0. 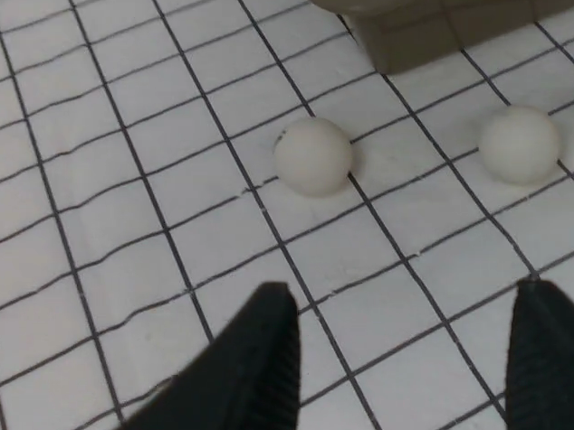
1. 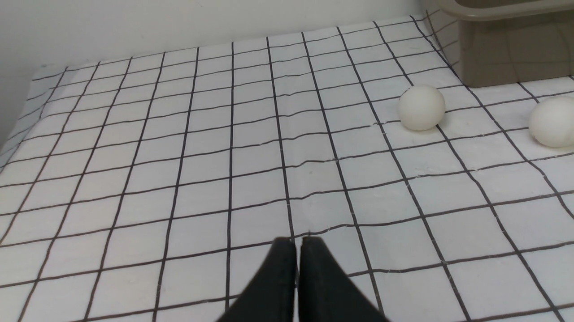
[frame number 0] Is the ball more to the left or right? right
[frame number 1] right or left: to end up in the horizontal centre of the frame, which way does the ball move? left
